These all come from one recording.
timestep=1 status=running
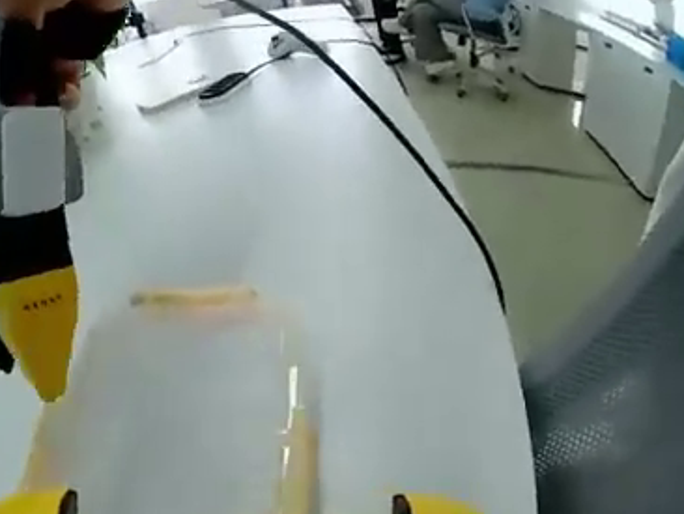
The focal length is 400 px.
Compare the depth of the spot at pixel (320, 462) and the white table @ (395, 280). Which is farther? The white table @ (395, 280).
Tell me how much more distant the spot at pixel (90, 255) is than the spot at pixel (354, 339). 2.7 inches.
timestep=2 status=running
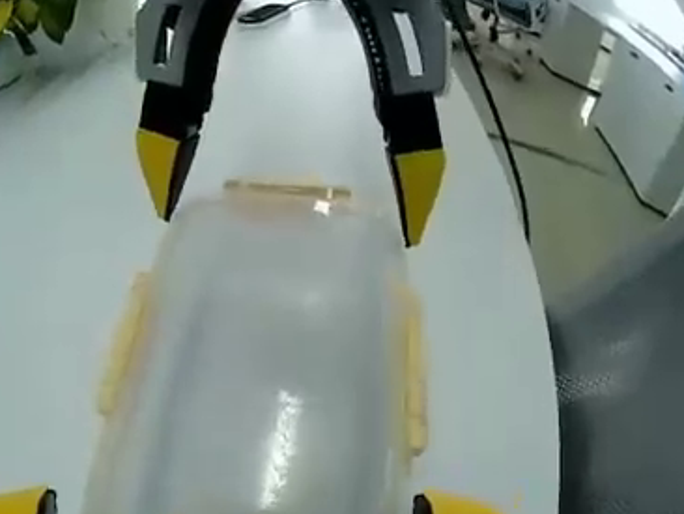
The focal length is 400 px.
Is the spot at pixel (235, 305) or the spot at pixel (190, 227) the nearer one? The spot at pixel (235, 305).
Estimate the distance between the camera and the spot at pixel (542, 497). 6.8 inches.
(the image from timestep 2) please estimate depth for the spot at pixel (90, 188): 11.0 inches.
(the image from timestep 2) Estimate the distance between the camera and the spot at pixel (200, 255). 9.6 inches.
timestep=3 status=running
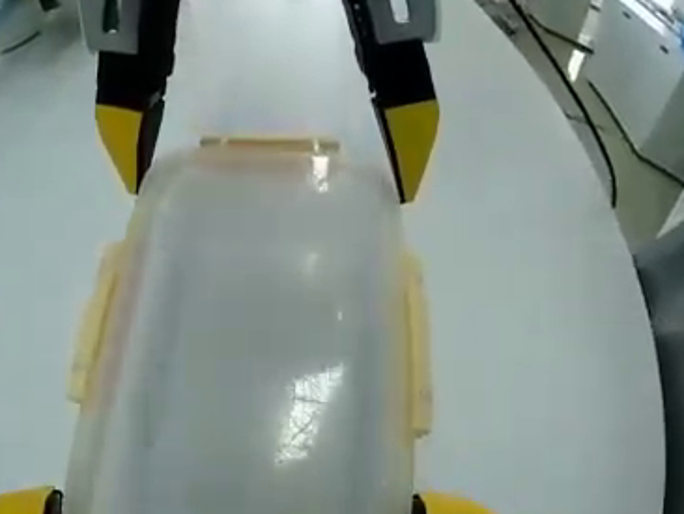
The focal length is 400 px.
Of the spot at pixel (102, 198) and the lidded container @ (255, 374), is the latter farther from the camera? No.
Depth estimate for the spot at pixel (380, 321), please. 6.8 inches.
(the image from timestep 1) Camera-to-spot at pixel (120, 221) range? 13.6 inches.
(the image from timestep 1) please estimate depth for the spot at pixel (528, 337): 46.4 inches.
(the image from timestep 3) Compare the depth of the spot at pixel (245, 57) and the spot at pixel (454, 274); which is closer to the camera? The spot at pixel (454, 274).
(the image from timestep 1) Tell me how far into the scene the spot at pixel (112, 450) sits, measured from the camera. 7.0 inches.
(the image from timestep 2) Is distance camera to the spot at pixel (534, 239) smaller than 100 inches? Yes.
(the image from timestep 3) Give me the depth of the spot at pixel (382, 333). 6.7 inches.
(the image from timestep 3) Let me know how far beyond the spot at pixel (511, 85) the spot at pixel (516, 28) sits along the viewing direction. 79.0 inches.
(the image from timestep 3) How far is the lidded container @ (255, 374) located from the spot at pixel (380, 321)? 2.3 inches.
